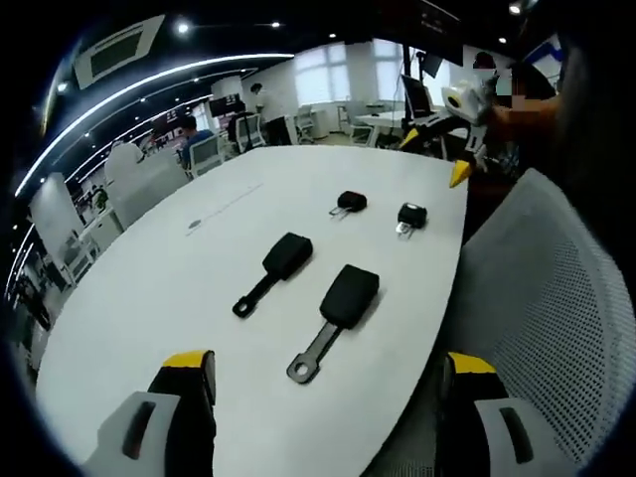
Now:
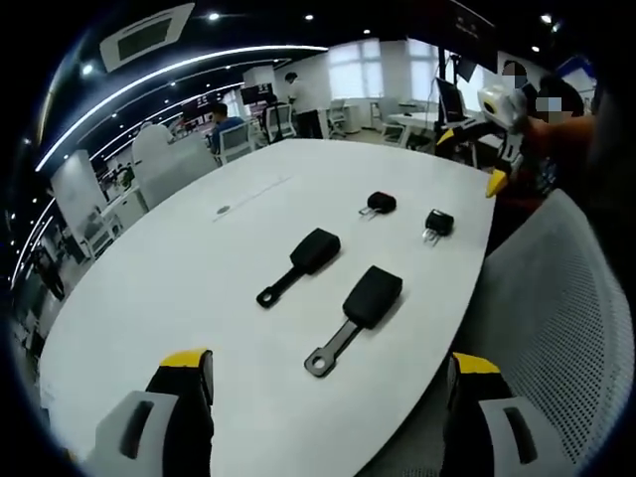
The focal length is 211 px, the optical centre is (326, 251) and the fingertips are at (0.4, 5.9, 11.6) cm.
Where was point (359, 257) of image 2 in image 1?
[332, 258]
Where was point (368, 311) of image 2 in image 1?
[346, 311]
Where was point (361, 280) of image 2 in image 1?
[336, 280]
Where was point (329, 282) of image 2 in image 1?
[304, 286]
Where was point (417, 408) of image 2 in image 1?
[408, 408]
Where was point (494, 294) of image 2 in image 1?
[474, 281]
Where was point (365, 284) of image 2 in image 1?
[340, 284]
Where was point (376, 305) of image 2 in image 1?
[354, 304]
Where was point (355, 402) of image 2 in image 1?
[342, 407]
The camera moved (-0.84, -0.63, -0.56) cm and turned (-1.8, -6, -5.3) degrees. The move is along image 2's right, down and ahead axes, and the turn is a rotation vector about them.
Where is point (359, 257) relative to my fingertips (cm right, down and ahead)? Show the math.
In image 1: (332, 258)
Lens distortion: small
Corrected for the turn = (332, 258) rotated by (1.8, 6, 5.3) degrees = (354, 253)
Shift in x = 354 − 359 = -5 px, too small to triangulate
Depth ≈ 32.2 cm
Right of the camera = (x − centre x) × depth ÷ focal length = (359 − 326) × 32.2 ÷ 211 = 5.0 cm
Down from the camera = (y − centre y) × depth ÷ focal length = (257 − 251) × 32.2 ÷ 211 = 0.9 cm
From the fingertips = (right, down, depth) − fingertips = (5.0, 0.9, 32.2) − (0.4, 5.9, 11.6) = (4.6, -5.0, 20.6) cm
Between the fingers? no
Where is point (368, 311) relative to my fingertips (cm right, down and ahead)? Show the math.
In image 1: (346, 311)
Lens distortion: small
Corrected for the turn = (346, 311) rotated by (1.8, 6, 5.3) degrees = (363, 307)
Shift in x = 363 − 368 = -5 px, too small to triangulate
Depth ≈ 22.9 cm
Right of the camera ≈ 4.7 cm
Down from the camera ≈ 6.8 cm
From the fingertips = (right, down, depth) − fingertips = (4.7, 6.8, 22.9) − (0.4, 5.9, 11.6) = (4.3, 0.9, 11.3) cm
Between the fingers? no
